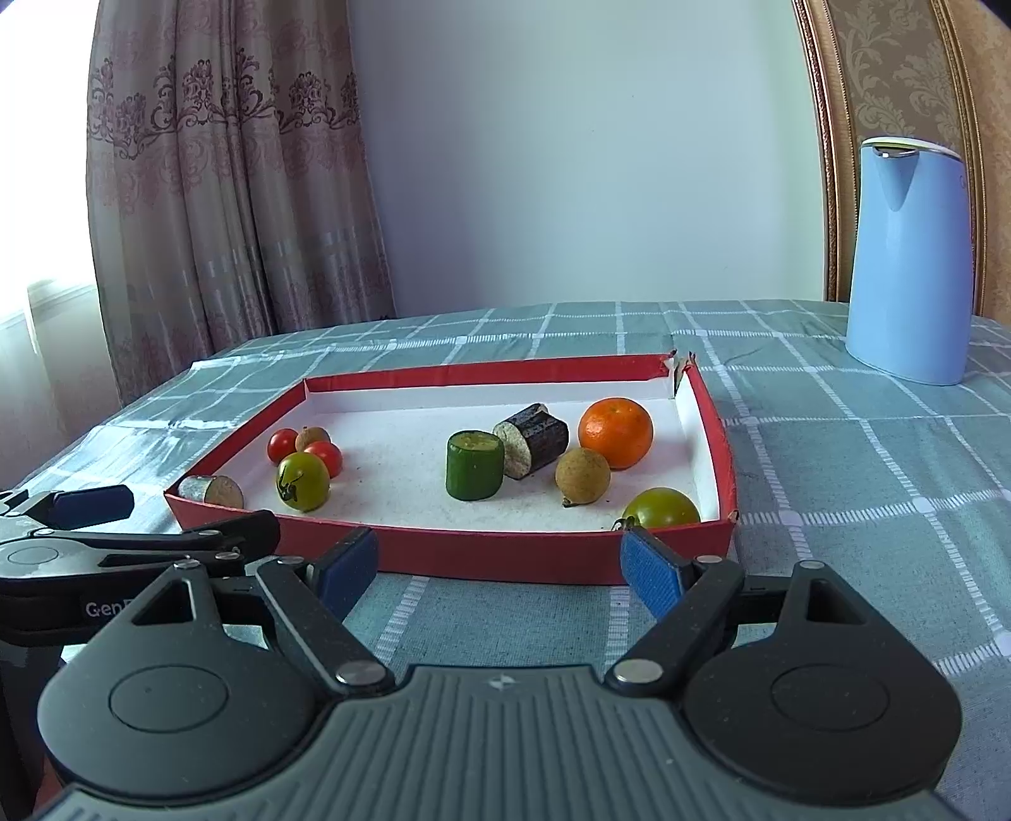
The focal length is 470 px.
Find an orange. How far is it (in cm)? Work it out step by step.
Pixel: (616, 429)
Edge pixels: (588, 408), (646, 452)
Size in pixels = √((646 - 588)² + (452 - 408)²) = 73 px
Real size ≈ 4.3 cm
Distance from the camera = focal length · real size / size in pixels = 470 · 4.3 / 73 = 27.7 cm
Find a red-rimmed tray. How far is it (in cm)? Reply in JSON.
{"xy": [391, 423], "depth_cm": 36.6}
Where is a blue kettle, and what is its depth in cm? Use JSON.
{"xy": [896, 283], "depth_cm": 31.3}
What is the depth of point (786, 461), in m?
0.251
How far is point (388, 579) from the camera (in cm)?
21.4
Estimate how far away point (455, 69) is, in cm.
102.3
